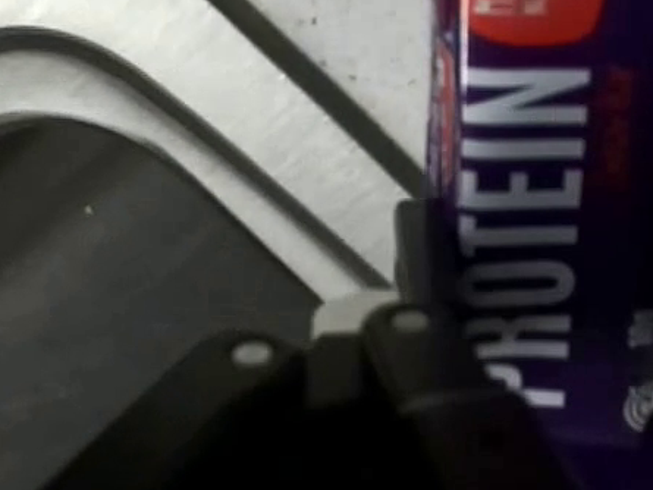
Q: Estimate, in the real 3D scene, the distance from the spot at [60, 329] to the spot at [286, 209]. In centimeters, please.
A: about 22.1 centimeters
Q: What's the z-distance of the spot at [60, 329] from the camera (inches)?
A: about 18.9 inches
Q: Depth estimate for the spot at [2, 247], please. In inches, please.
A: about 18.0 inches
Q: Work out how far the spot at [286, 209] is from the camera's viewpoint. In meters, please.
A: about 0.292 meters
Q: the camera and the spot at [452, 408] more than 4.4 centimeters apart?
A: yep
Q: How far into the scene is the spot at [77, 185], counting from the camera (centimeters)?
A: about 38.6 centimeters
